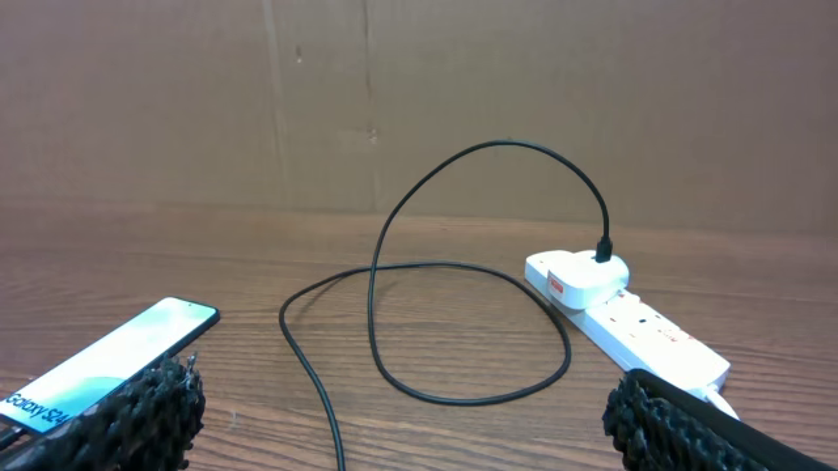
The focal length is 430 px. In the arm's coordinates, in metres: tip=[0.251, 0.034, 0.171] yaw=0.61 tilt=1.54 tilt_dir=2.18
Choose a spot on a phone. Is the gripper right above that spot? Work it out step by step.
Phone: pixel (170, 325)
Where the gripper would land: below the image
Gap right in the image ~ -0.237 m
Gap up in the image ~ 0.250 m
Image right, in the arm's axes = (cos(yaw), sin(yaw)) = (cos(0.61), sin(0.61)) = (0.820, 0.573)
Image up, in the arm's axes = (-sin(yaw), cos(yaw)) = (-0.573, 0.820)
Move = gap right * image right + gap up * image up = -0.237 * (0.820, 0.573) + 0.250 * (-0.573, 0.820) = (-0.338, 0.069) m
Target = tip + move = (0.251, 0.034) + (-0.338, 0.069) = (-0.087, 0.103) m
Distance to move = sqrt((-0.338)**2 + 0.069**2) = 0.345 m
Lined up (within 0.02 m)? 0.345 >= 0.02, so no
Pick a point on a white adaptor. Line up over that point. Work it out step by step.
White adaptor: pixel (580, 283)
Where the gripper would land: below the image
Gap right in the image ~ 0.141 m
Gap up in the image ~ 0.244 m
Image right, in the arm's axes = (cos(yaw), sin(yaw)) = (cos(0.61), sin(0.61)) = (0.820, 0.573)
Image up, in the arm's axes = (-sin(yaw), cos(yaw)) = (-0.573, 0.820)
Move = gap right * image right + gap up * image up = 0.141 * (0.820, 0.573) + 0.244 * (-0.573, 0.820) = (-0.024, 0.281) m
Target = tip + move = (0.251, 0.034) + (-0.024, 0.281) = (0.227, 0.315) m
Distance to move = sqrt((-0.024)**2 + 0.281**2) = 0.282 m
Lined up before moving (within 0.02 m)? 0.282 >= 0.02, so no
